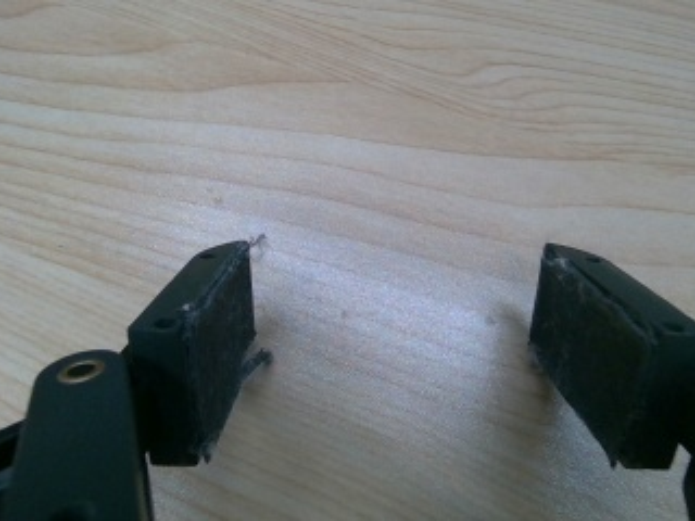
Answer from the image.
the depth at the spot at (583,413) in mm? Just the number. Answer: 75
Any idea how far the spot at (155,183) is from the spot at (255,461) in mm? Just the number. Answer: 76
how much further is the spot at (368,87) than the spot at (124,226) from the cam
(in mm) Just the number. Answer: 23
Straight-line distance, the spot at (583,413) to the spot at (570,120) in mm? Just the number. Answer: 94
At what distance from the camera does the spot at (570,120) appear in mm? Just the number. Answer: 136
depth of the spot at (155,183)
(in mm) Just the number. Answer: 126
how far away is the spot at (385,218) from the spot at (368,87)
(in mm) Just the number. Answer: 47
